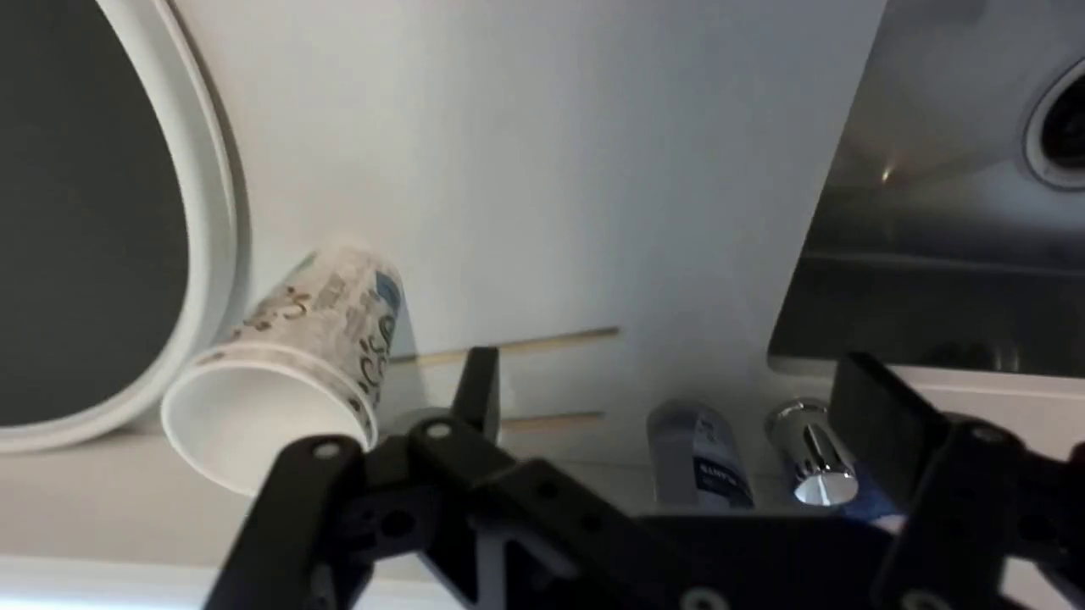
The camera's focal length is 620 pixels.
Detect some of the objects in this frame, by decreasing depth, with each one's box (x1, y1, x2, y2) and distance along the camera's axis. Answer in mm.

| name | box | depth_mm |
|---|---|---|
| stainless steel sink | [770, 0, 1085, 376] | 551 |
| round white-rimmed object | [1023, 59, 1085, 190] | 521 |
| wooden chopstick | [501, 412, 605, 433] | 436 |
| wooden chopstick | [389, 327, 620, 367] | 394 |
| clear plastic bottle | [647, 399, 754, 510] | 370 |
| round white-rimmed object | [163, 345, 378, 496] | 286 |
| round white-rimmed object | [0, 0, 236, 452] | 270 |
| white paper cup | [162, 242, 403, 496] | 259 |

